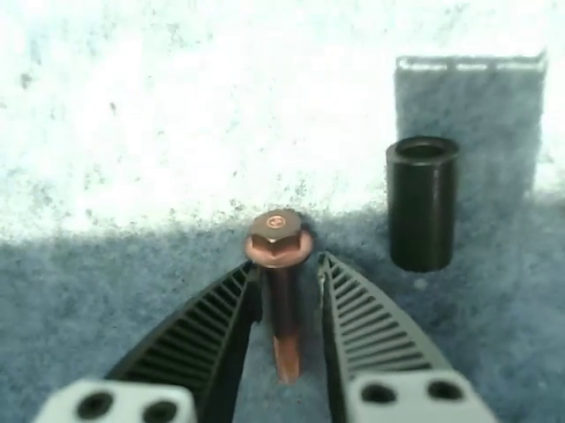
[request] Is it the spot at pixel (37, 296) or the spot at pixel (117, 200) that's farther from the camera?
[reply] the spot at pixel (37, 296)
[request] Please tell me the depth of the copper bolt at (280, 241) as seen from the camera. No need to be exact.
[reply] 11 centimeters
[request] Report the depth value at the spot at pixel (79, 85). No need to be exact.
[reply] 11 centimeters
